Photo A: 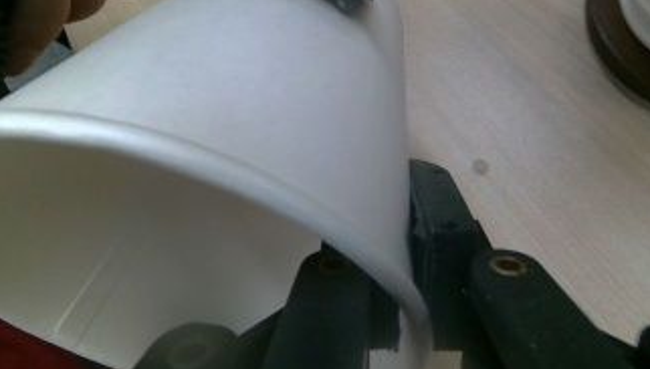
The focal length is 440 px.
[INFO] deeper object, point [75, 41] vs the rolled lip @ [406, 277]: point [75, 41]
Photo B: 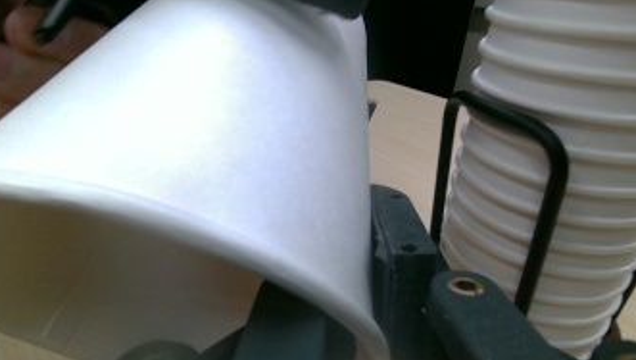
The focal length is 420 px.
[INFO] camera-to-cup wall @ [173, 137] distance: 6.3 centimetres
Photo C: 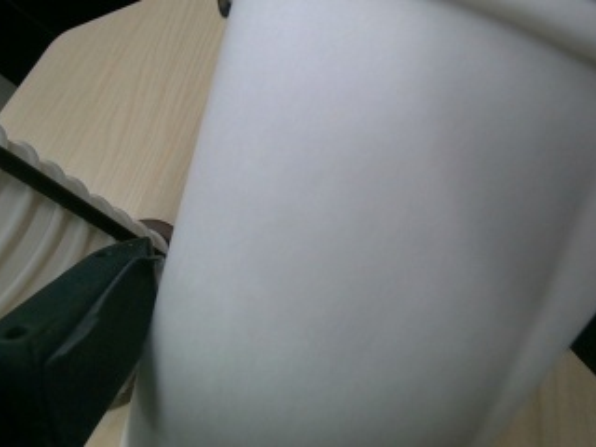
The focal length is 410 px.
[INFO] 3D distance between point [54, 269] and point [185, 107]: 19.6 centimetres
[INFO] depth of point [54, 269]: 15.8 centimetres
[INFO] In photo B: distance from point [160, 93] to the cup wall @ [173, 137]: 1.1 centimetres
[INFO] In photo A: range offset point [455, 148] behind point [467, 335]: 10.3 centimetres
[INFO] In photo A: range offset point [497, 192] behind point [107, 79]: 9.8 centimetres
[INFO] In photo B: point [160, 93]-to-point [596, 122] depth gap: 7.0 centimetres
